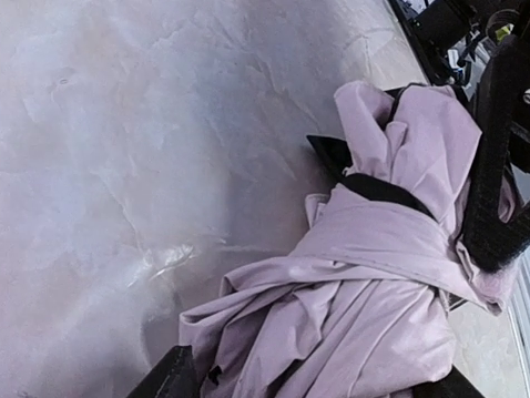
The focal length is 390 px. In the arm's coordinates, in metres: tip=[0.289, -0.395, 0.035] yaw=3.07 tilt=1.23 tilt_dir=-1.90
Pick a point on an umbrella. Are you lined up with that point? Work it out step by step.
Umbrella: pixel (317, 340)
Going straight down, the gripper lands at: (299, 362)
Error right in the image: about -0.007 m (as if seen from straight overhead; perspective puts the point's pixel right of the landing spot)
Error up in the image: about 0.001 m
Image right, in the arm's axes = (cos(yaw), sin(yaw)) = (cos(3.07), sin(3.07)) = (-0.997, 0.072)
Image up, in the arm's axes = (-sin(yaw), cos(yaw)) = (-0.072, -0.997)
Move = error right * image right + error up * image up = -0.007 * (-0.997, 0.072) + 0.001 * (-0.072, -0.997) = (0.007, -0.002) m
Target = tip + move = (0.289, -0.395) + (0.007, -0.002) = (0.296, -0.397) m
Length of the move = sqrt(0.007^2 + (-0.002)^2) = 0.007 m
Lined up (within 0.02 m)? 0.007 < 0.02, so yes
